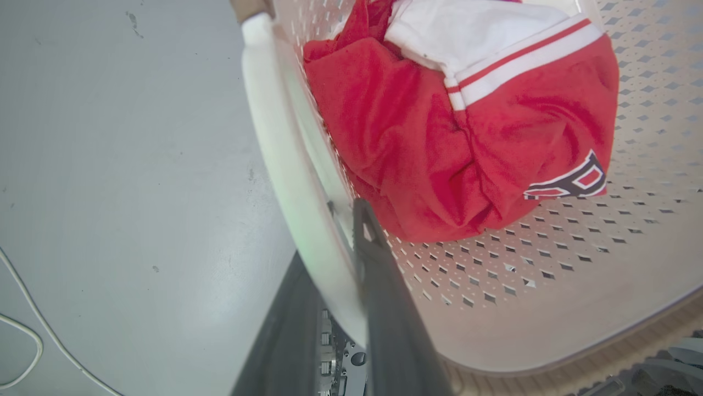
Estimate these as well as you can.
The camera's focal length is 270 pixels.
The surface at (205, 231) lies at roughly 17.0 inches from the camera.
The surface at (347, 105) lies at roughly 6.8 inches from the camera.
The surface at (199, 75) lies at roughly 15.3 inches from the camera.
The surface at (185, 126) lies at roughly 16.0 inches from the camera.
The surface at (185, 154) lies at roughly 16.2 inches from the camera.
